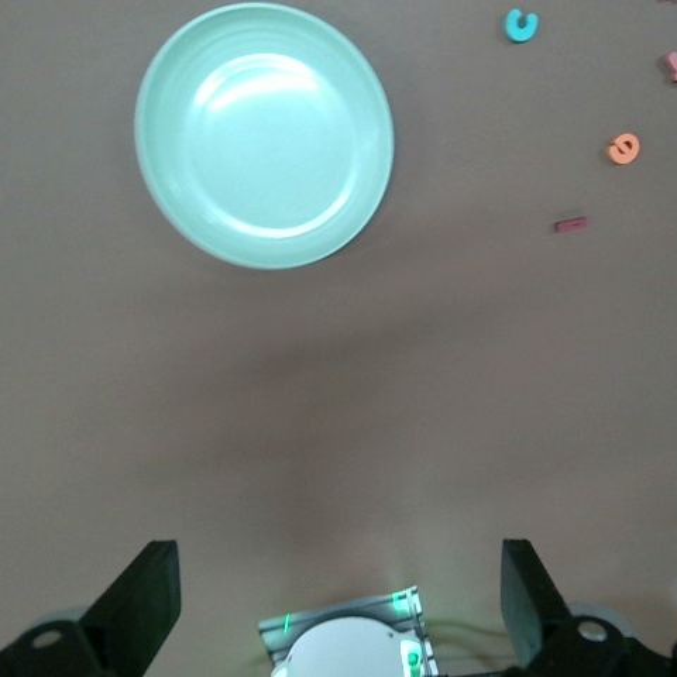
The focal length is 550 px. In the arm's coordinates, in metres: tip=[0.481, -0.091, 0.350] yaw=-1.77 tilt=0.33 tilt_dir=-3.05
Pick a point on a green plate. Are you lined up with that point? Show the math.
Green plate: pixel (264, 130)
Where the gripper would land: (324, 258)
Gap right in the picture ≈ -0.043 m
Gap up in the picture ≈ 0.109 m
Picture right, in the arm's axes = (cos(yaw), sin(yaw)) = (cos(-1.77), sin(-1.77)) = (-0.198, -0.980)
Picture up, in the arm's axes = (-sin(yaw), cos(yaw)) = (0.980, -0.198)
Move = gap right × picture right + gap up × picture up = -0.043 × (-0.198, -0.980) + 0.109 × (0.980, -0.198) = (0.115, 0.021) m
Goal = tip + move = (0.481, -0.091) + (0.115, 0.021) = (0.596, -0.070) m
Distance to move = √(0.115² + 0.021²) = 0.117 m
Lined up (within 0.02 m)? 0.117 ≥ 0.02, so no
